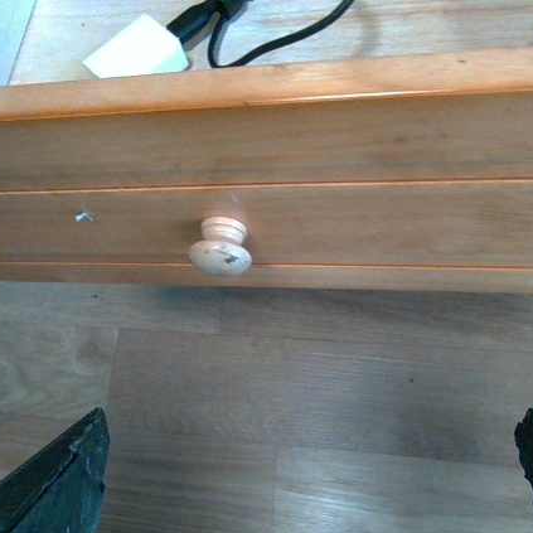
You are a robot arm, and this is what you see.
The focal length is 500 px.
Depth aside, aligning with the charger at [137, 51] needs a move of 3.1 inches left and 2.2 inches up.
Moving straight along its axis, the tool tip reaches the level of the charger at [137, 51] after 9.2 inches.
